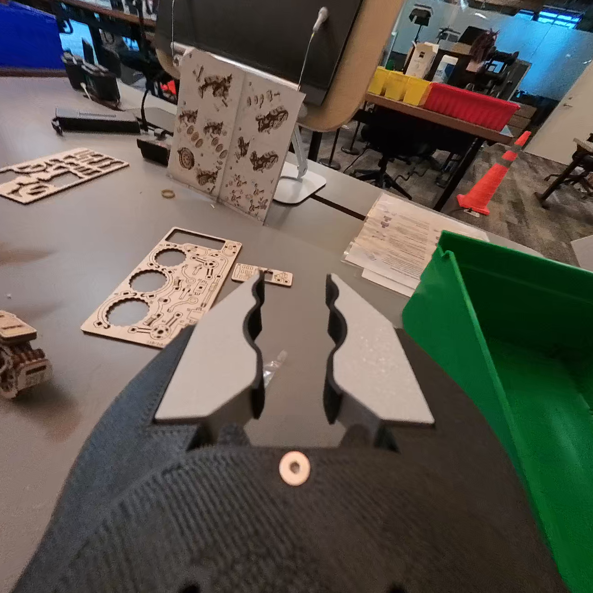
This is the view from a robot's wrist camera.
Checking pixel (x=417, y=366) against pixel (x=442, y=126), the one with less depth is pixel (x=417, y=366).
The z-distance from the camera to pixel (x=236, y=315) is 98 millimeters.
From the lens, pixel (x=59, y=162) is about 374 millimeters away.
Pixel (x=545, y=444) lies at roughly 212 millimeters from the camera.
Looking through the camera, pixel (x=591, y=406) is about 244 millimeters away.
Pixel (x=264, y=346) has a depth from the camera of 229 millimeters.
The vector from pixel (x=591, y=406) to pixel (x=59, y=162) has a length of 727 millimeters.
